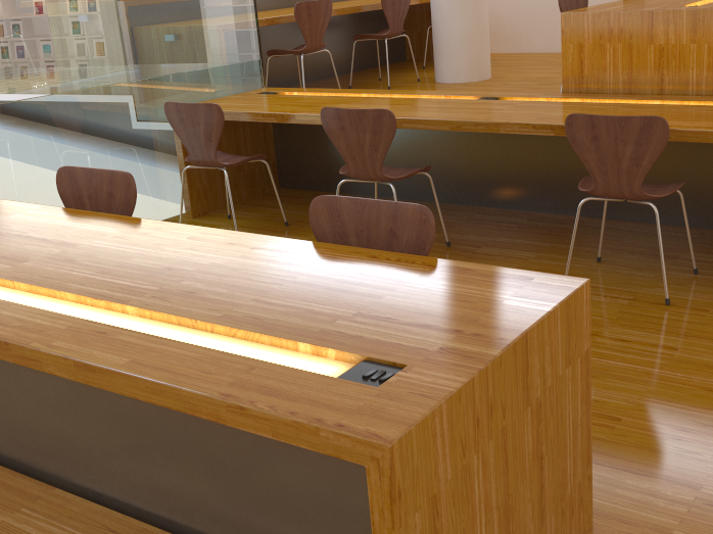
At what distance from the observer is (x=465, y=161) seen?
4.72 meters

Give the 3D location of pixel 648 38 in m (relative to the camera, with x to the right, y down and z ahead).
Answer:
(1.32, -1.04, 4.01)

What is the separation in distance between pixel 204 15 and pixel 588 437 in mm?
4240

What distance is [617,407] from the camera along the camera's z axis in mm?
2579

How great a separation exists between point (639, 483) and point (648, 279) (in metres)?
1.47

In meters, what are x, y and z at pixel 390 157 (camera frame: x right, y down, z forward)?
(0.19, -0.61, 5.00)

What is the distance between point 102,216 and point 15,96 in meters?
4.36

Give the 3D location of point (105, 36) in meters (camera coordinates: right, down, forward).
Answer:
(-1.63, -1.51, 5.98)

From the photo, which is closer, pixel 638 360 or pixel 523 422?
pixel 523 422

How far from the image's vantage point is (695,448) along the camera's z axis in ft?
7.66

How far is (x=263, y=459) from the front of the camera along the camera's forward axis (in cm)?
151

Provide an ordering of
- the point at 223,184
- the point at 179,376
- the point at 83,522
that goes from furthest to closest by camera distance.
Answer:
the point at 223,184 > the point at 83,522 > the point at 179,376

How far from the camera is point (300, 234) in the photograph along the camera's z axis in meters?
4.55

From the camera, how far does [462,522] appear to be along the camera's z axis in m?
1.53

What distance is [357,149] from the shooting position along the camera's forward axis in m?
3.85

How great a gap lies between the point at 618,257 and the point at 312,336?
2.40 m

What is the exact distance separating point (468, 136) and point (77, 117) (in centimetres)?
196

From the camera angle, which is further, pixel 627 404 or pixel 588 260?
pixel 588 260

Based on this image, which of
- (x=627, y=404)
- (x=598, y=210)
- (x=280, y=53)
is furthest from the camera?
(x=280, y=53)

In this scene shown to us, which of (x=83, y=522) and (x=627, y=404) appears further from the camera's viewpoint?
(x=627, y=404)

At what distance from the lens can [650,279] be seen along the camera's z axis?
3.53 metres

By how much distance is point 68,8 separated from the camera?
6074mm

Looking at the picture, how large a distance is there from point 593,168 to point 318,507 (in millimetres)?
2185
